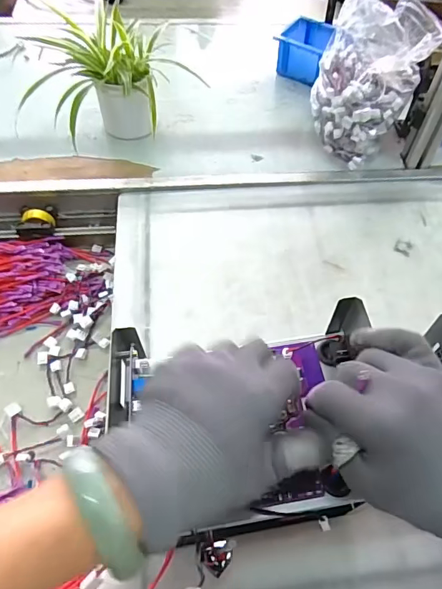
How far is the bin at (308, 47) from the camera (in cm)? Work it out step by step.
Opposite edges: (309, 18), (287, 78)
Actual span ≈ 12.8 cm
Apparent span = √((309 - 287)² + (78 - 18)²) = 64 px
Focal length ≈ 430 px
Depth = focal length · actual span / apparent span = 430 · 12.8 / 64 = 86.0 cm
